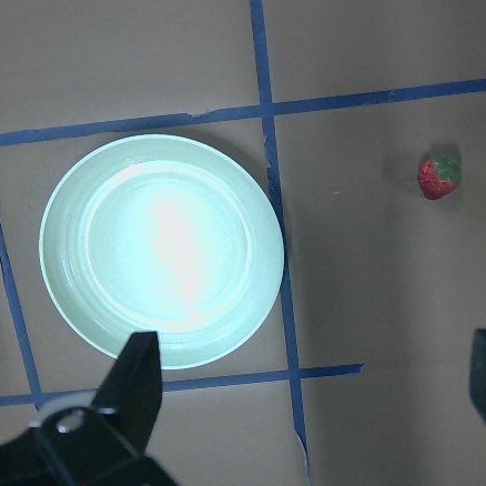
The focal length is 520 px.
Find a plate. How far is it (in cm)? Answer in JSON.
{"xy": [161, 241], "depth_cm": 43.5}
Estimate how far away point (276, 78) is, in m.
0.41
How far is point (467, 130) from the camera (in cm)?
41.8
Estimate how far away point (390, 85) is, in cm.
41.0
